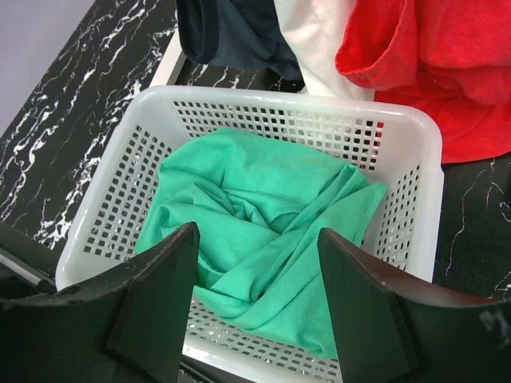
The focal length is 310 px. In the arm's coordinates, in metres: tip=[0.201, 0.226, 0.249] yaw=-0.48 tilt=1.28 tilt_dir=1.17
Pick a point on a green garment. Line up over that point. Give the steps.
Green garment: at (259, 195)
Spot straight below the gripper: (301, 276)
Gap right in the picture ≈ -0.041 m
Gap up in the picture ≈ 0.087 m
Picture right, in the arm's axes = (cos(yaw), sin(yaw)) = (cos(-0.48), sin(-0.48)) = (0.887, -0.462)
Picture up, in the arm's axes = (-sin(yaw), cos(yaw)) = (0.462, 0.887)
Move = gap right * picture right + gap up * picture up = -0.041 * (0.887, -0.462) + 0.087 * (0.462, 0.887) = (0.004, 0.096) m
New position = tip + move = (0.201, 0.226) + (0.004, 0.096) = (0.205, 0.322) m
Length of the move = sqrt(0.004^2 + 0.096^2) = 0.096 m
Lined up before the move (within 0.02 m)? 0.096 >= 0.02, so no
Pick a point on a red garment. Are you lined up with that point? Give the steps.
Red garment: at (435, 56)
Spot straight below the gripper: (301, 276)
Gap right in the picture ≈ 0.125 m
Gap up in the picture ≈ 0.153 m
Picture right, in the arm's axes = (cos(yaw), sin(yaw)) = (cos(-0.48), sin(-0.48)) = (0.887, -0.462)
Picture up, in the arm's axes = (-sin(yaw), cos(yaw)) = (0.462, 0.887)
Move = gap right * picture right + gap up * picture up = 0.125 * (0.887, -0.462) + 0.153 * (0.462, 0.887) = (0.182, 0.078) m
New position = tip + move = (0.201, 0.226) + (0.182, 0.078) = (0.383, 0.304) m
Length of the move = sqrt(0.182^2 + 0.078^2) = 0.198 m
Lined up (within 0.02 m)? 0.198 >= 0.02, so no
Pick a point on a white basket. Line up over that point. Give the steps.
White basket: at (393, 141)
Spot straight below the gripper: (301, 276)
Gap right in the picture ≈ 0.099 m
Gap up in the picture ≈ 0.133 m
Picture right, in the arm's axes = (cos(yaw), sin(yaw)) = (cos(-0.48), sin(-0.48)) = (0.887, -0.462)
Picture up, in the arm's axes = (-sin(yaw), cos(yaw)) = (0.462, 0.887)
Move = gap right * picture right + gap up * picture up = 0.099 * (0.887, -0.462) + 0.133 * (0.462, 0.887) = (0.149, 0.072) m
New position = tip + move = (0.201, 0.226) + (0.149, 0.072) = (0.350, 0.298) m
Length of the move = sqrt(0.149^2 + 0.072^2) = 0.165 m
Lined up before the move (within 0.02 m)? 0.165 >= 0.02, so no
